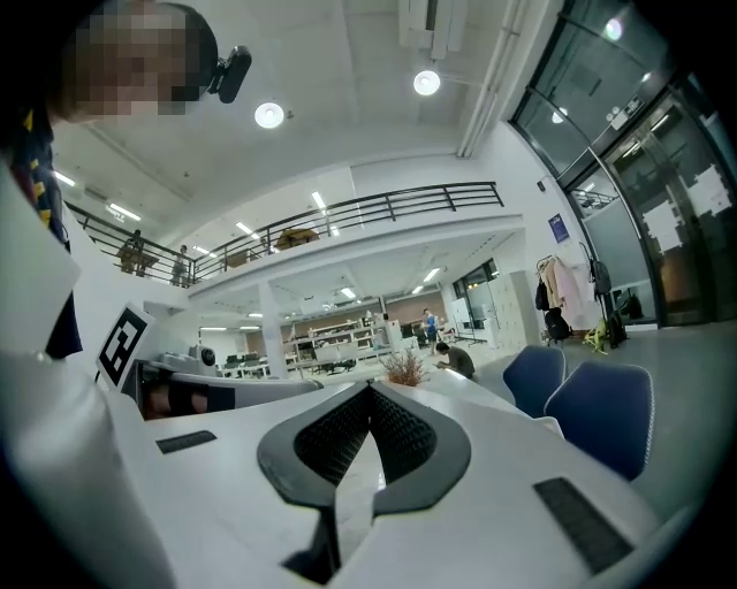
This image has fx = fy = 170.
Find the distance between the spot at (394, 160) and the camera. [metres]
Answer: Roughly 3.50 meters.
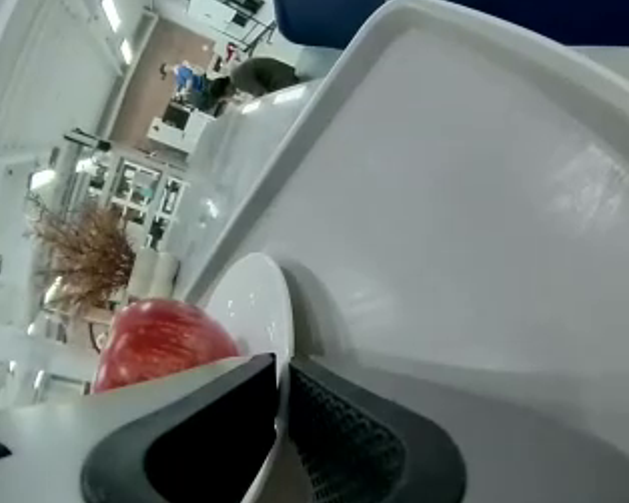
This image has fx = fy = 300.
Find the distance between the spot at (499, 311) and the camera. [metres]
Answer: Roughly 0.07 meters.
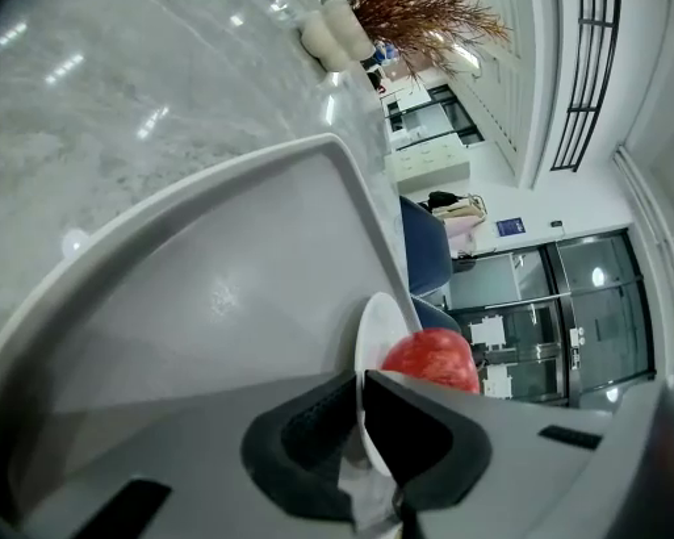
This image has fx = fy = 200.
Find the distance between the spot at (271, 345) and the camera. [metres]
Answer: Roughly 0.09 meters.
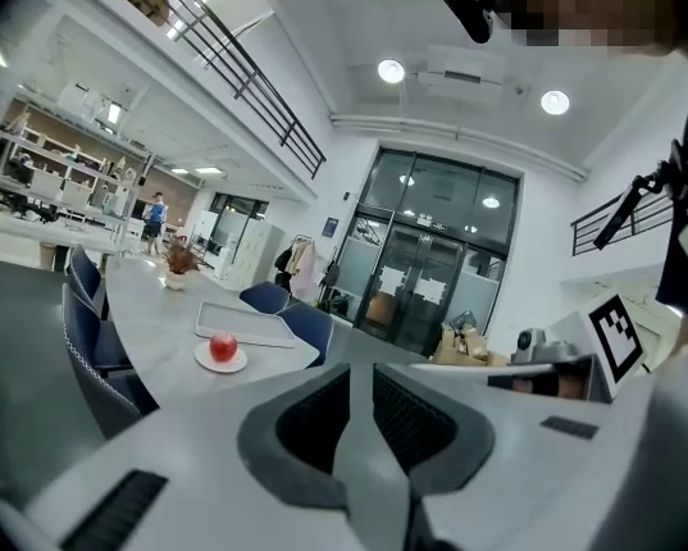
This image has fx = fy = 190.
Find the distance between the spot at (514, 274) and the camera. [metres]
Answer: Roughly 2.78 meters.
